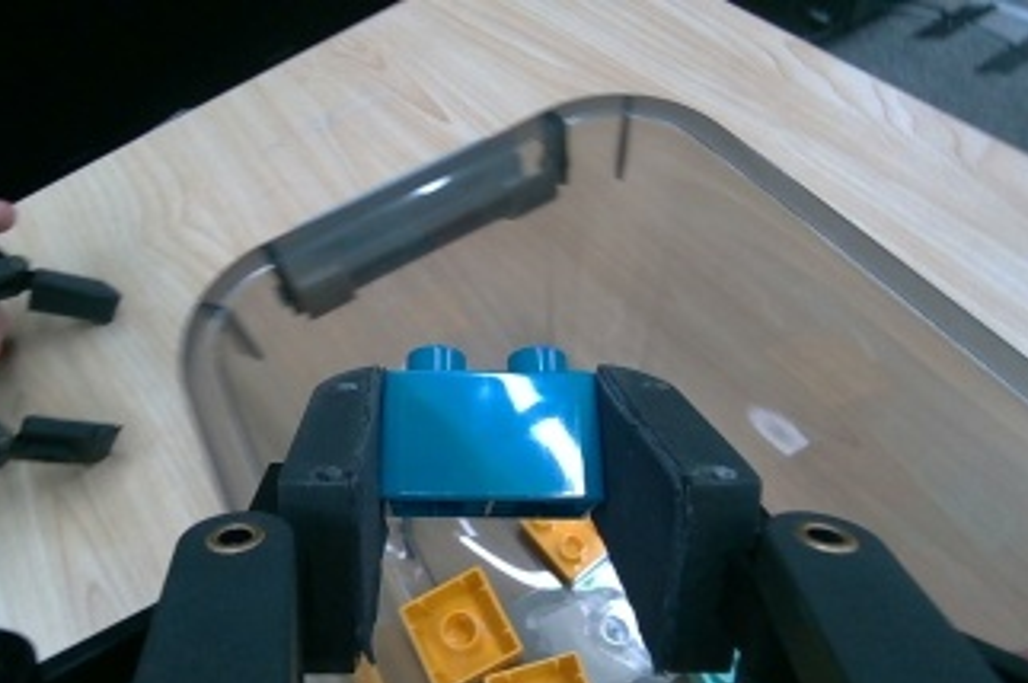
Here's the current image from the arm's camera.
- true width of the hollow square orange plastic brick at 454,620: 0.031 meters
